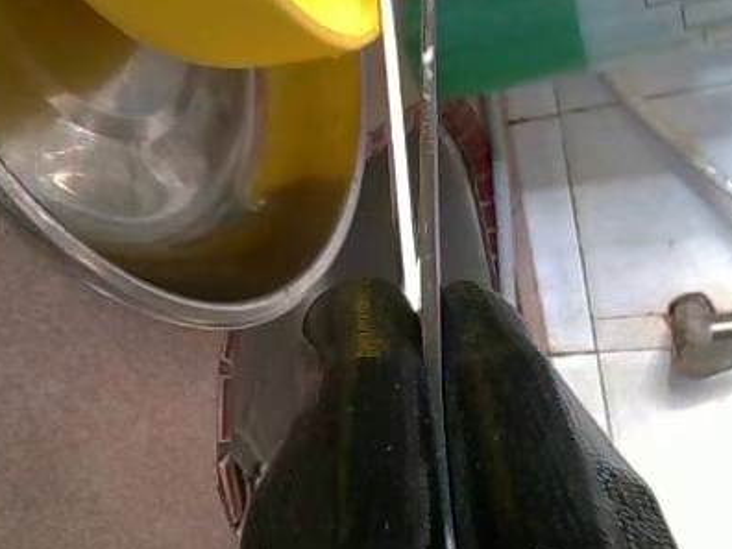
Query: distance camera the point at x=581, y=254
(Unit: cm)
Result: around 55 centimeters
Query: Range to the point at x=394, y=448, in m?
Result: around 0.06 meters
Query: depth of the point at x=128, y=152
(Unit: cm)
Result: around 17 centimeters
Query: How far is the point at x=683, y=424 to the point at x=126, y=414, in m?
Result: around 0.51 meters
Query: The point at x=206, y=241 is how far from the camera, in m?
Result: around 0.19 meters
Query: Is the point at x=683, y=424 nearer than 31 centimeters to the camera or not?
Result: no
